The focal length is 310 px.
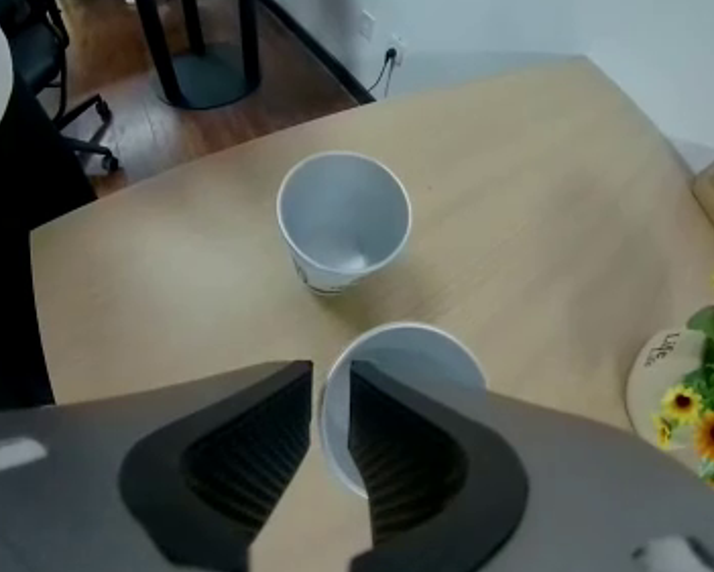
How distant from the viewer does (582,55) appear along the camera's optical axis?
1.597 ft

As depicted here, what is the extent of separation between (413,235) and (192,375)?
0.203 metres

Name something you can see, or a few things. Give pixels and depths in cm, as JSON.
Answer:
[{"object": "single cup", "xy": [342, 214], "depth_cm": 21.3}]

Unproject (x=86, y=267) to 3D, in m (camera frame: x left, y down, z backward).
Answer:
(0.215, -0.004, -0.195)

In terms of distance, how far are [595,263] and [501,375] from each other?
0.576 ft

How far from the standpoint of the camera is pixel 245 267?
0.224 m

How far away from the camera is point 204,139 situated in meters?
1.109

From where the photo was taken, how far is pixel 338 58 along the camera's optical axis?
125.6 centimetres

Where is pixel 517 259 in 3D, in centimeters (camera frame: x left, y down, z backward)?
(-15.0, -2.0, -27.4)

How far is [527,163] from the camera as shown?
1.042 ft

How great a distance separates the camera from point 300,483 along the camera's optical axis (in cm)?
19.1

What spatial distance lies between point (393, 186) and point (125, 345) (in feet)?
0.703

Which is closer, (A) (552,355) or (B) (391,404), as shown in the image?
(B) (391,404)

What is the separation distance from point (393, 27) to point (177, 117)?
40.29 inches

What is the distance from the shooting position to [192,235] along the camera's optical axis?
0.728 feet

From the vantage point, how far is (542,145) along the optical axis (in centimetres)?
33.6

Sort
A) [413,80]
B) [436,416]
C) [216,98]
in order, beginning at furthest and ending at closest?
[216,98], [413,80], [436,416]

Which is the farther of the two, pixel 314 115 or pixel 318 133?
pixel 314 115
